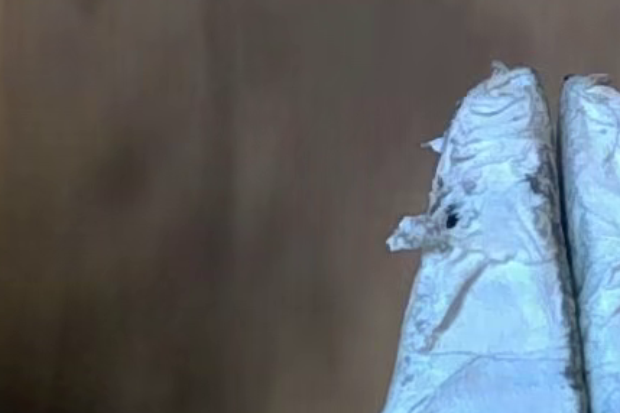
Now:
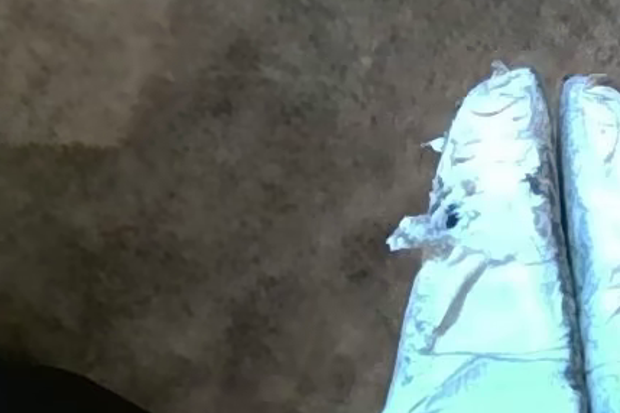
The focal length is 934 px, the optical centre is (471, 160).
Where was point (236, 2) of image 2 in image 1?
[101, 158]
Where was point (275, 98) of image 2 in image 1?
[168, 258]
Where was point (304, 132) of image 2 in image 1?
[208, 291]
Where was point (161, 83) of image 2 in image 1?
[27, 234]
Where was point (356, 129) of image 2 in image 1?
[270, 292]
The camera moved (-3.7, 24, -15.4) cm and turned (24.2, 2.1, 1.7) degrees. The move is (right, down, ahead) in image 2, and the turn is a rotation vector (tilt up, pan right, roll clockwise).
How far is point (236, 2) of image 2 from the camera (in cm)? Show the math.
In image 1: (101, 158)
Lens distortion: small
Without the rotation = (101, 158) rotated by (-24.2, -2.1, -1.7) degrees = (28, 594)
Shift in y = 594 − 2 = 592 px
Pixels from centre = 594 − 160 = 434 px
Depth = (focal length × move down − pixels from centre × move ahead) ÷ shift = (934 × 24 − 434 × (-15.4)) ÷ 592 = (22416 − (-6683.6)) ÷ 592 = 29099.6 ÷ 592 = 49.2 cm
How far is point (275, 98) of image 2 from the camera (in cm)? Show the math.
In image 1: (168, 258)
Lens distortion: small
Without the rotation = (168, 258) rotated by (-24.2, -2.1, -1.7) degrees = (89, 720)
Shift in y = 720 − 98 = 622 px
Pixels from centre = 720 − 160 = 560 px
Depth = (focal length × move down − pixels from centre × move ahead) ÷ shift = (934 × 24 − 560 × (-15.4)) ÷ 622 = (22416 − (-8624)) ÷ 622 = 31040 ÷ 622 = 49.9 cm
